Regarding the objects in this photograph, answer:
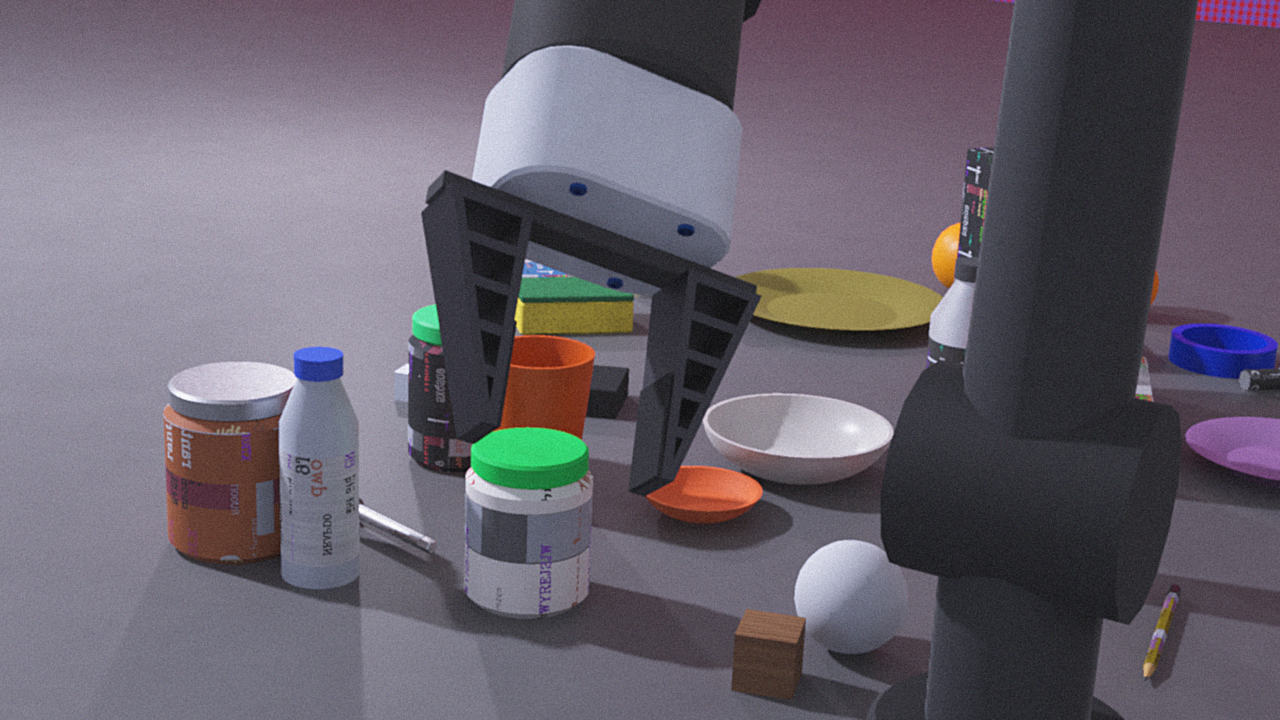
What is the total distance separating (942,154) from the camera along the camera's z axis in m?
2.615

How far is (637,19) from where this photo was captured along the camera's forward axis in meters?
0.513

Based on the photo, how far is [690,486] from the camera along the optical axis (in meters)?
1.322

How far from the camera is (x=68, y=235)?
196.2 cm

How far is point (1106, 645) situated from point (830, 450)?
0.339m

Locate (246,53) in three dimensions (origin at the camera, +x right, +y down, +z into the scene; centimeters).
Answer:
(-69.1, -53.8, 323.4)

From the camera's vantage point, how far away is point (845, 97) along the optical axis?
3.059 m

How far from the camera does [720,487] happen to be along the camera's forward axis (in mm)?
1320

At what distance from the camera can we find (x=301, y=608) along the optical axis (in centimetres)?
112.1

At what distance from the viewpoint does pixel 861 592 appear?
3.475ft

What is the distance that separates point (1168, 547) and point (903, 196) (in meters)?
1.114

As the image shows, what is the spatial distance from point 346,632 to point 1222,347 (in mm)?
978

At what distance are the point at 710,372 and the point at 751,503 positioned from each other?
0.755 meters

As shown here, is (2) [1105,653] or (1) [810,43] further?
(1) [810,43]

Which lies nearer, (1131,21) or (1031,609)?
(1131,21)

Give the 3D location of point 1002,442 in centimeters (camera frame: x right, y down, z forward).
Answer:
(17.0, 3.9, 86.4)

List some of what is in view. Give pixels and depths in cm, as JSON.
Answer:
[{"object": "bottle", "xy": [319, 475], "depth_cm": 112.6}, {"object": "ball", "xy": [851, 597], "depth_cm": 105.9}]

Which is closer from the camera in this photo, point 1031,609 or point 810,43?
point 1031,609
